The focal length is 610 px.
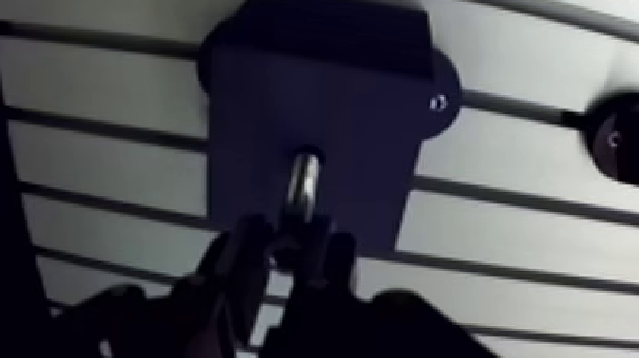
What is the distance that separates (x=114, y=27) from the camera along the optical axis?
27.0cm

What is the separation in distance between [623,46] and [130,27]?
0.744ft

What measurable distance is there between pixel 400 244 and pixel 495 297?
0.069 metres

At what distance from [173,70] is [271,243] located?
0.137 m

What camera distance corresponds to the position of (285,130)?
0.682 ft

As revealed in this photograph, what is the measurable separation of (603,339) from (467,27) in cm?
23.4

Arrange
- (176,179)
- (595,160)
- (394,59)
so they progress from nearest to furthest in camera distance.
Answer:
(394,59)
(595,160)
(176,179)

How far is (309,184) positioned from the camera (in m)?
0.197

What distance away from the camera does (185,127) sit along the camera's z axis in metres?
0.296

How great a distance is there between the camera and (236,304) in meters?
0.149

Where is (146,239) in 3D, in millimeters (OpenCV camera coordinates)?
(-101, 35, 343)

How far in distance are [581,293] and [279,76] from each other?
23.5cm

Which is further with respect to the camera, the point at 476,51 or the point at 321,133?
the point at 476,51

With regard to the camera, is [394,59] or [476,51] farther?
[476,51]

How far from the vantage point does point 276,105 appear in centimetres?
20.3

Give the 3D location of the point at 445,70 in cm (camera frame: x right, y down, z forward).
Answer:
(5.3, -4.7, 25.3)

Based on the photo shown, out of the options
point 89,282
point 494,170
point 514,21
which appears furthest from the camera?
point 89,282

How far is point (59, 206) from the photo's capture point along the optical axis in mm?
338

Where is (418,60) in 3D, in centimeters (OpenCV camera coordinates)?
(3.3, -4.0, 20.3)

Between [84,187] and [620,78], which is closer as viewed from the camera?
[620,78]

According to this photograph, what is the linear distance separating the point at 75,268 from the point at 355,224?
8.96 inches

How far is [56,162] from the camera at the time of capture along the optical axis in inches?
12.60

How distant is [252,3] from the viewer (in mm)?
230
